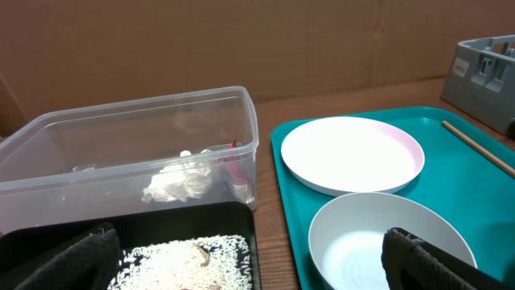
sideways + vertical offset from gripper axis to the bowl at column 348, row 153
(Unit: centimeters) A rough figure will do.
It's 14 centimeters right and 12 centimeters down.

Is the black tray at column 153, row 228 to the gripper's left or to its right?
Left, that's it.

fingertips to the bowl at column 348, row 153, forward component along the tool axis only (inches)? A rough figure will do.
I'd say 11 inches.

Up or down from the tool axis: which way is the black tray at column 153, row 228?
The gripper should go down.

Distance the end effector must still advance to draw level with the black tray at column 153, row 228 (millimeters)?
Roughly 147 millimeters ahead of the tips.

